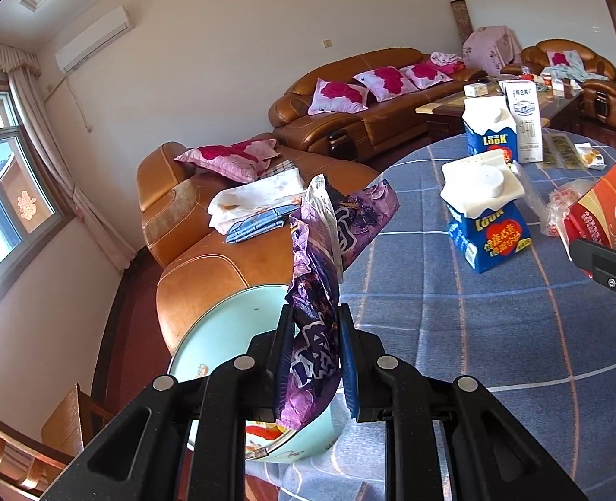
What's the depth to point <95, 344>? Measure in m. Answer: Maybe 1.295 m.
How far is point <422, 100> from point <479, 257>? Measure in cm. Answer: Close to 218.6 cm.
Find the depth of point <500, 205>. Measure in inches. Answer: Estimated at 7.1 in.
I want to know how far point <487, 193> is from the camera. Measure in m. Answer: The camera is 0.181 m from point <487, 193>.
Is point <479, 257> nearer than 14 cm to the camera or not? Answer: no
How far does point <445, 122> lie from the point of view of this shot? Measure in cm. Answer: The depth is 118.4 cm.
